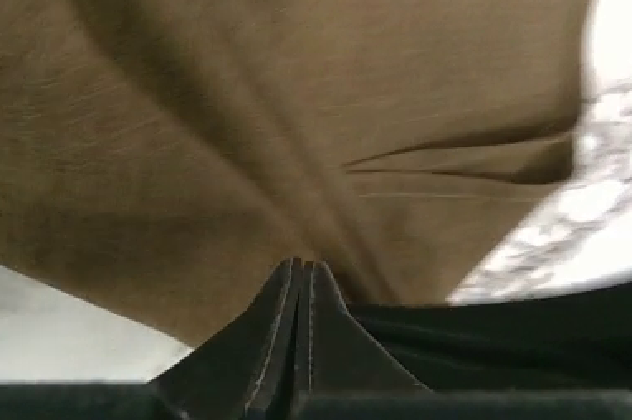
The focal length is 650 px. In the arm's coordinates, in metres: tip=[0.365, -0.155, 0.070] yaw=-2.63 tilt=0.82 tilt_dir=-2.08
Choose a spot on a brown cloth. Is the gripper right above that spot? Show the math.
Brown cloth: at (166, 40)
Going straight down, the gripper lands at: (211, 214)
Gap right in the image ≈ -0.006 m
Gap up in the image ≈ 0.048 m
Image right, in the arm's axes = (cos(yaw), sin(yaw)) = (cos(-2.63), sin(-2.63)) = (-0.872, -0.490)
Image up, in the arm's axes = (-sin(yaw), cos(yaw)) = (0.490, -0.872)
Move = gap right × image right + gap up × image up = -0.006 × (-0.872, -0.490) + 0.048 × (0.490, -0.872) = (0.029, -0.039) m
Goal = tip + move = (0.365, -0.155) + (0.029, -0.039) = (0.394, -0.194) m
Distance to move = √(0.029² + (-0.039)²) = 0.049 m
Lined up (within 0.02 m)? 0.049 ≥ 0.02, so no
